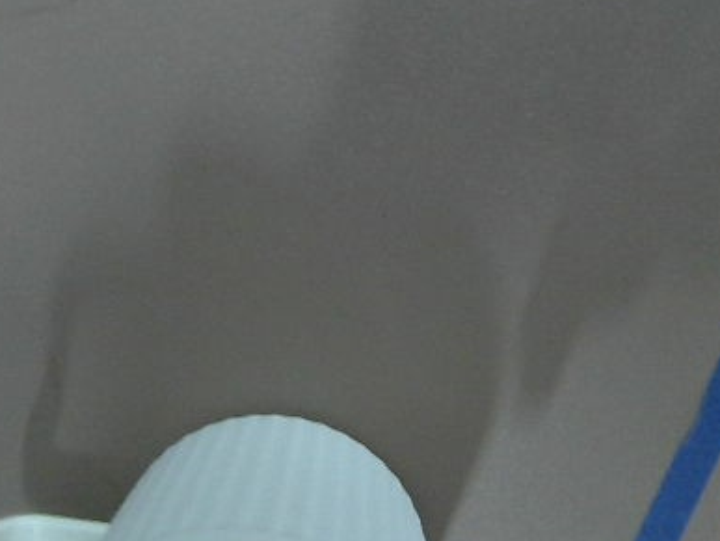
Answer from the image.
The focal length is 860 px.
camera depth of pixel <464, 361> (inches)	8
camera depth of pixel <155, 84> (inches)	8
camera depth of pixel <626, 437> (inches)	8
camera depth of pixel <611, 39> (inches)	7
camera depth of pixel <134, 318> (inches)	8
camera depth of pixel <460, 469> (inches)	8
